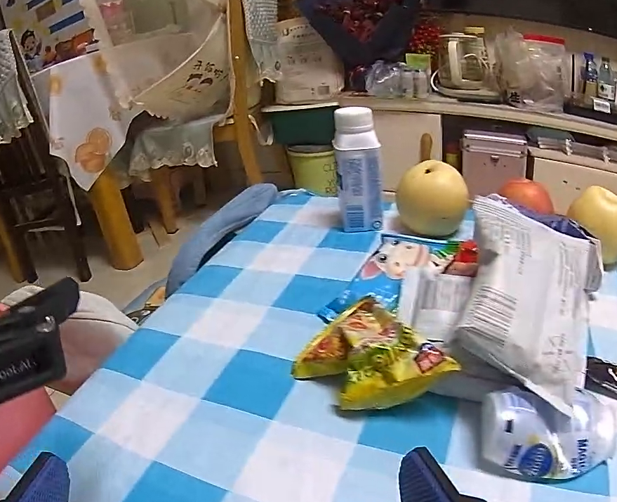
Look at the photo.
is the spot at pixel (484, 89) behind the spot at pixel (243, 268) depth-wise

yes

Is the spot at pixel (330, 460) or the spot at pixel (184, 204) the nearer one? Use a full sentence.

Of the spot at pixel (330, 460) and the spot at pixel (184, 204), the lower depth value goes to the spot at pixel (330, 460).

Measured from the camera, is the spot at pixel (243, 21) farther than the spot at pixel (515, 197)?

yes

What's the z-distance of the spot at pixel (484, 305) from the camera? Use a full sentence.

The spot at pixel (484, 305) lies at roughly 9.2 inches from the camera.

How long would a straight line from the spot at pixel (330, 460) to the spot at pixel (243, 21) be? Use a full sentence.

The Euclidean distance from the spot at pixel (330, 460) to the spot at pixel (243, 21) measures 53.3 inches.

Estimate the true distance between the spot at pixel (184, 204) and the spot at pixel (484, 89). Use a full sentence.

The vector from the spot at pixel (184, 204) to the spot at pixel (484, 89) has a length of 53.2 inches.

Please determine how far apart the spot at pixel (515, 197) and the spot at pixel (243, 268) are. Use a full sentence.

The distance separating the spot at pixel (515, 197) and the spot at pixel (243, 268) is roughly 11.6 inches.

